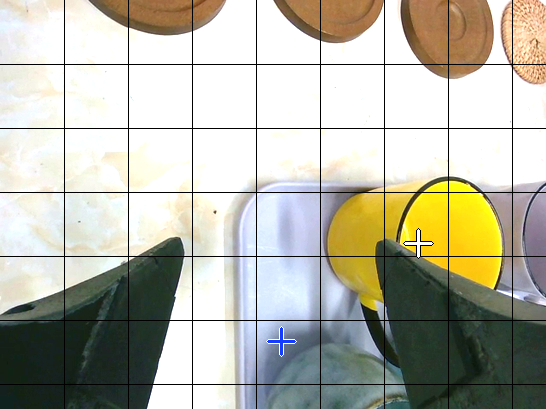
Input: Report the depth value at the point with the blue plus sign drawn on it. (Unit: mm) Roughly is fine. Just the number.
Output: 242
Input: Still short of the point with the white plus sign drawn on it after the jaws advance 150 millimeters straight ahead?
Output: no
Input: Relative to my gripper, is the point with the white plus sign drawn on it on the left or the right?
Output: right
